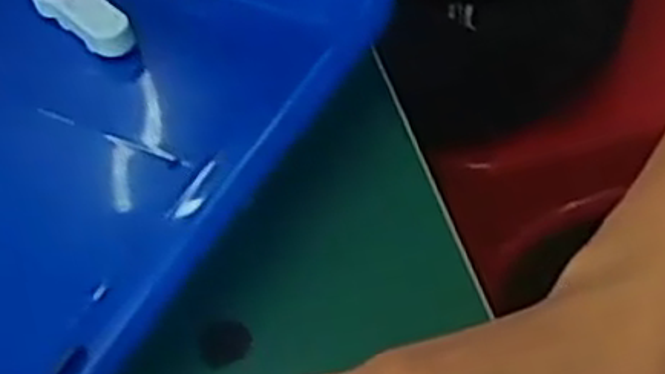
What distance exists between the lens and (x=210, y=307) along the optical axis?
1.037 feet

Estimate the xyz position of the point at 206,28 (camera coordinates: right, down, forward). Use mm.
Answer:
(-45, -58, 406)

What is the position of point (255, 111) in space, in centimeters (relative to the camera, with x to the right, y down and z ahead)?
(-2.7, -2.7, 39.0)

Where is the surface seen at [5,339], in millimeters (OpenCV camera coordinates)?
(-94, 45, 323)

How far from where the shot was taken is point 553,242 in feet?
2.587

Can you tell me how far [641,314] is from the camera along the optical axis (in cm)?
25.1

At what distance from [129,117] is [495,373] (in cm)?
19.1

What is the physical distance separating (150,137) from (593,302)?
17.2 centimetres

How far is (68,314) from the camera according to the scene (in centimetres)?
32.5

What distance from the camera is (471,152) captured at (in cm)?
72.9

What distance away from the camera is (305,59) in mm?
385

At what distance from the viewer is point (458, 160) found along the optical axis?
0.729m

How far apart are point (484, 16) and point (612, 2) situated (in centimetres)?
10.3

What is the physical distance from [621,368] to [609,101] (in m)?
0.523

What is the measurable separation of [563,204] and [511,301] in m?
0.089

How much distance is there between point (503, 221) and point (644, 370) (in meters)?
0.520

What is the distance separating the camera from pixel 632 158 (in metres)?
0.759

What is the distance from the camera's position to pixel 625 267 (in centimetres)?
26.7
